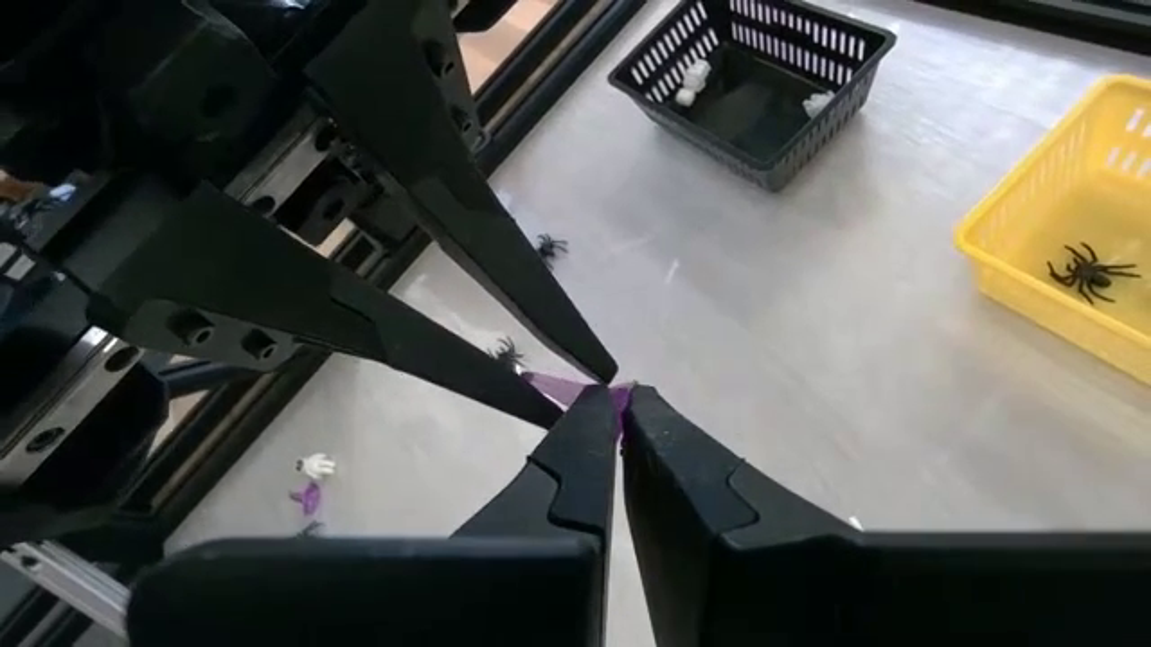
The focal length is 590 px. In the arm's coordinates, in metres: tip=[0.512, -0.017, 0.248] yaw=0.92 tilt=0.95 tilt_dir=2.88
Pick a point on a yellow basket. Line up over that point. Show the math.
Yellow basket: at (1072, 196)
Going straight down, the gripper lands at: (815, 554)
Gap right in the image ≈ 0.162 m
Gap up in the image ≈ 0.169 m
Image right, in the arm's axes = (cos(yaw), sin(yaw)) = (cos(0.92), sin(0.92)) = (0.606, 0.796)
Image up, in the arm's axes = (-sin(yaw), cos(yaw)) = (-0.796, 0.606)
Move = gap right × image right + gap up × image up = 0.162 × (0.606, 0.796) + 0.169 × (-0.796, 0.606) = (-0.036, 0.231) m
Target = tip + move = (0.512, -0.017) + (-0.036, 0.231) = (0.476, 0.214) m
Distance to move = √((-0.036)² + 0.231²) = 0.234 m
Lined up before moving (within 0.02 m)? 0.234 ≥ 0.02, so no
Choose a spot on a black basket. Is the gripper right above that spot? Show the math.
Black basket: at (785, 51)
Going straight down, the gripper lands at: (815, 554)
Gap right in the image ≈ 0.045 m (as if seen from straight overhead; perspective puts the point's pixel left of the landing spot)
Gap up in the image ≈ 0.329 m
Image right, in the arm's axes = (cos(yaw), sin(yaw)) = (cos(0.92), sin(0.92)) = (0.606, 0.796)
Image up, in the arm's axes = (-sin(yaw), cos(yaw)) = (-0.796, 0.606)
Move = gap right × image right + gap up × image up = 0.045 × (0.606, 0.796) + 0.329 × (-0.796, 0.606) = (-0.235, 0.235) m
Target = tip + move = (0.512, -0.017) + (-0.235, 0.235) = (0.277, 0.218) m
Distance to move = √((-0.235)² + 0.235²) = 0.332 m
Lined up (within 0.02 m)? 0.332 ≥ 0.02, so no
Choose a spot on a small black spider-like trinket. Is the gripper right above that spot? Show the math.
Small black spider-like trinket: at (1088, 275)
Going straight down, the gripper lands at: (815, 554)
Gap right in the image ≈ 0.154 m
Gap up in the image ≈ 0.123 m
Image right, in the arm's axes = (cos(yaw), sin(yaw)) = (cos(0.92), sin(0.92)) = (0.606, 0.796)
Image up, in the arm's axes = (-sin(yaw), cos(yaw)) = (-0.796, 0.606)
Move = gap right × image right + gap up × image up = 0.154 × (0.606, 0.796) + 0.123 × (-0.796, 0.606) = (-0.005, 0.197) m
Target = tip + move = (0.512, -0.017) + (-0.005, 0.197) = (0.507, 0.180) m
Distance to move = √((-0.005)² + 0.197²) = 0.197 m
Lined up (within 0.02 m)? 0.197 ≥ 0.02, so no
